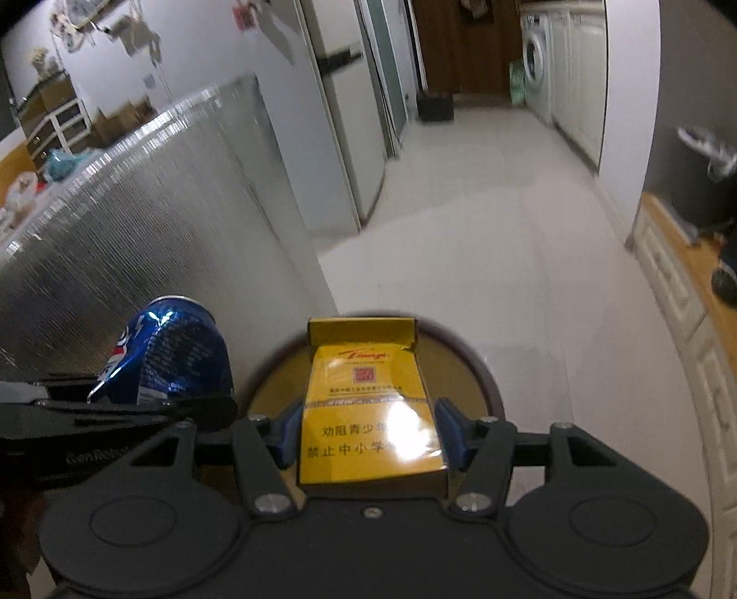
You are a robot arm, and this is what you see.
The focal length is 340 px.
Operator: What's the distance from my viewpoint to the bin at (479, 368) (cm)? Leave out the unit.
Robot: 28.7
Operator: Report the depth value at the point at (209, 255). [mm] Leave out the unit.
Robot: 367
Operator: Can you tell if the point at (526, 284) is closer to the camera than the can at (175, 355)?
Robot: No
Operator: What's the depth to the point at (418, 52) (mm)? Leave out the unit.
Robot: 2180
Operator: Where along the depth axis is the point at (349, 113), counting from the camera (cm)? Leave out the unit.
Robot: 109.5
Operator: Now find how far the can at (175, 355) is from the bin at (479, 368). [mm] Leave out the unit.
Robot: 236
